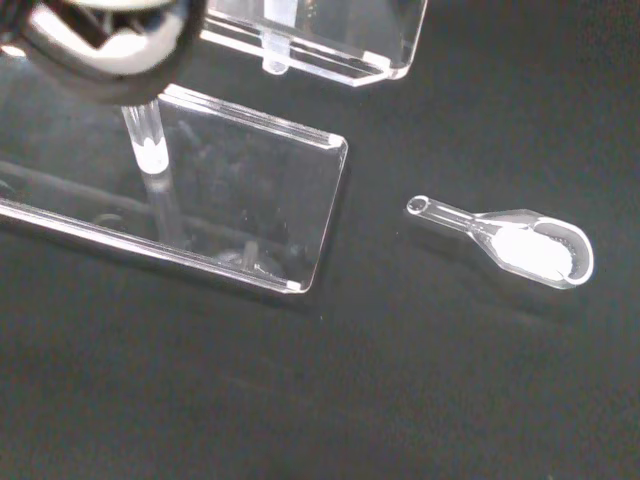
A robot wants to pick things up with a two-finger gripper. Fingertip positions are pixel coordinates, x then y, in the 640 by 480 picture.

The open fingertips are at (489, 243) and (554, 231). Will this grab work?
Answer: No

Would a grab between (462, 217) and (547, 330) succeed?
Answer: No

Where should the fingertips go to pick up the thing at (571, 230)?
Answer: [[511, 267], [532, 208]]

